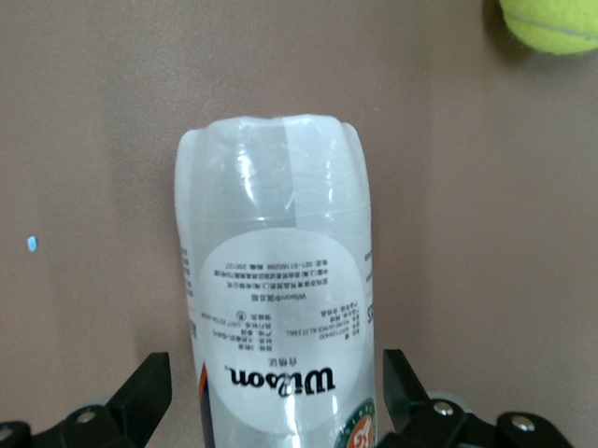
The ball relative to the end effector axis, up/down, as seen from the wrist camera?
Up 14.2 cm.
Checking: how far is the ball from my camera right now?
Approx. 14.6 cm.
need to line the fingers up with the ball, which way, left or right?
Right.
